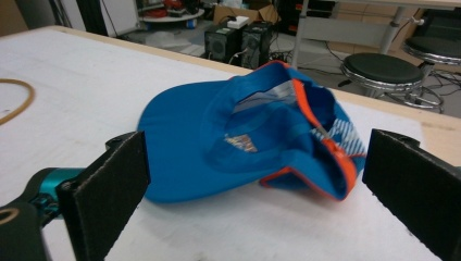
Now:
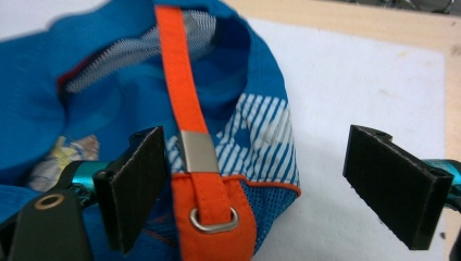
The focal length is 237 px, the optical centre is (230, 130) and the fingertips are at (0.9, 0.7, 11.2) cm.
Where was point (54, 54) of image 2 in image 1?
[233, 91]
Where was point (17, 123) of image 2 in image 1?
[206, 122]
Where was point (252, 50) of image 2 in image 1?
[335, 103]
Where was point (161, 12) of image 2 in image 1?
[295, 81]
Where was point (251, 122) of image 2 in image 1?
[342, 130]
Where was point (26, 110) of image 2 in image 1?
[211, 117]
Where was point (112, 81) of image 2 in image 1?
[260, 108]
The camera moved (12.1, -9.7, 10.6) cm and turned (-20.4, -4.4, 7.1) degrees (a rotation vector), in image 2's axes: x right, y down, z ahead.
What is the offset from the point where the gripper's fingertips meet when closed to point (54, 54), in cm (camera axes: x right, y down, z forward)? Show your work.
Match in image 1: (233, 91)
Lens distortion: small
Without the rotation = (233, 91) rotated by (20.4, 4.4, -7.1) degrees = (242, -7)
Disparity in x = 242 - 54 = 188 px
Pixels from centre = 242 - 230 = 12 px
Depth = (focal length * move right - pixels from centre * move ahead) / disparity = (237 * 12.1 - 12 * 10.6) / 188 = (2867.7 - 127.2) / 188 = 2740.5 / 188 = 14.6 cm
Right of the camera = (x - centre x) * depth / focal length = (54 - 230) * 14.6 / 237 = -10.8 cm
Down from the camera = (y - centre y) * depth / focal length = (54 - 130) * 14.6 / 237 = -4.7 cm
From the fingertips = (right, down, depth) - fingertips = (-10.8, -4.7, 14.6) - (0.9, 0.7, 11.2) = (-11.7, -5.4, 3.4) cm
Between the fingers? no
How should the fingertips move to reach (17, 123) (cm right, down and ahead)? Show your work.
Match in image 1: (206, 122)
Lens distortion: small
Without the rotation = (206, 122) rotated by (20.4, 4.4, -7.1) degrees = (217, 35)
Disparity in x = 217 - 17 = 200 px
Pixels from centre = 217 - 230 = -13 px
Depth = (focal length * move right - pixels from centre * move ahead) / disparity = (237 * 12.1 - (-13) * 10.6) / 200 = (2867.7 - (-137.8)) / 200 = 3005.5 / 200 = 15.0 cm
Right of the camera = (x - centre x) * depth / focal length = (17 - 230) * 15.0 / 237 = -13.5 cm
Down from the camera = (y - centre y) * depth / focal length = (123 - 130) * 15.0 / 237 = -0.4 cm
From the fingertips = (right, down, depth) - fingertips = (-13.5, -0.4, 15.0) - (0.9, 0.7, 11.2) = (-14.4, -1.1, 3.8) cm
Between the fingers? no
